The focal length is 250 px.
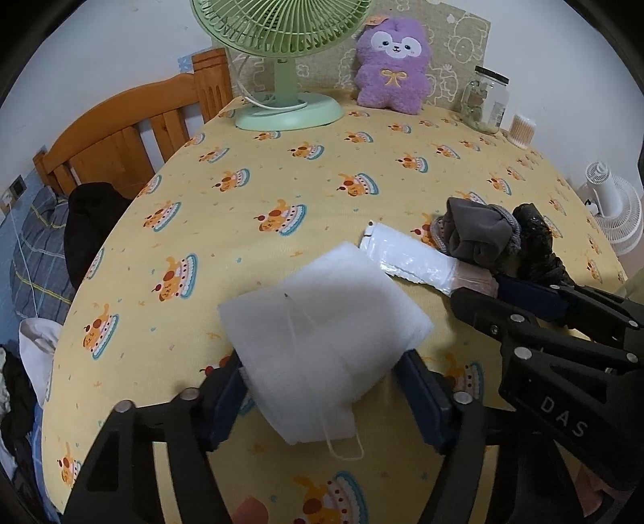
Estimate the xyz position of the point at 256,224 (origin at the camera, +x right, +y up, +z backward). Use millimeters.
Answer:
(-50, 42, -174)

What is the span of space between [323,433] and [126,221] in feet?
0.82

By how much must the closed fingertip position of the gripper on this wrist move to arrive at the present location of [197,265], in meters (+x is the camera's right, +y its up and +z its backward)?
(-0.086, 0.046, -0.021)

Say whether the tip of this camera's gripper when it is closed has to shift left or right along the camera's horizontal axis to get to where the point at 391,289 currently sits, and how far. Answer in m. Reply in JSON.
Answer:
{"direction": "right", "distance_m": 0.032}

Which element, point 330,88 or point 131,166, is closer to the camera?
point 330,88

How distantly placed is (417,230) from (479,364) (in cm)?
10.5

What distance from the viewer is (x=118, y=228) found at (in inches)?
6.97

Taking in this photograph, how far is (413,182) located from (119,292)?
0.27 meters

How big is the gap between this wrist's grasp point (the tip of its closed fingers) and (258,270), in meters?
0.06

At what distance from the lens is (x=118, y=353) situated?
0.11 metres

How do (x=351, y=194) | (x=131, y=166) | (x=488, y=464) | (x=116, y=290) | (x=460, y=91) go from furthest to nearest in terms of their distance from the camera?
(x=131, y=166)
(x=460, y=91)
(x=351, y=194)
(x=116, y=290)
(x=488, y=464)

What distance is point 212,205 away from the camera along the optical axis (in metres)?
0.19

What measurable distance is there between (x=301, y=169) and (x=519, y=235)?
0.640ft

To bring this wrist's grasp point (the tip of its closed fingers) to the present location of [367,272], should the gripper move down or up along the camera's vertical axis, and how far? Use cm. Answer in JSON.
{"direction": "up", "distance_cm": 3.9}

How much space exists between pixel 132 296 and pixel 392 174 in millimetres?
246

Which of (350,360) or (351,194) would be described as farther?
(351,194)

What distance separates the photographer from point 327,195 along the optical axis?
19.4 cm

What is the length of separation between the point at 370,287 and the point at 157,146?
70.4 cm

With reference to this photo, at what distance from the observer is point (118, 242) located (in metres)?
0.17

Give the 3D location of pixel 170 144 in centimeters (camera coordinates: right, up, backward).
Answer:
(-40.0, 35.6, -47.5)

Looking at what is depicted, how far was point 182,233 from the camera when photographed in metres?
0.17

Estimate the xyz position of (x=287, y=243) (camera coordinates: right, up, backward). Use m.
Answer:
(-0.025, 0.026, -0.162)

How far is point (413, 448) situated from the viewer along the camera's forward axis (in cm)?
9.3

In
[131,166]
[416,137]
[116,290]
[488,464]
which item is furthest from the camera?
[131,166]

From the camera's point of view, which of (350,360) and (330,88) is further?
(330,88)

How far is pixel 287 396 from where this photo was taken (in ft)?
0.29

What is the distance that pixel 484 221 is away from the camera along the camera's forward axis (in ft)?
0.42
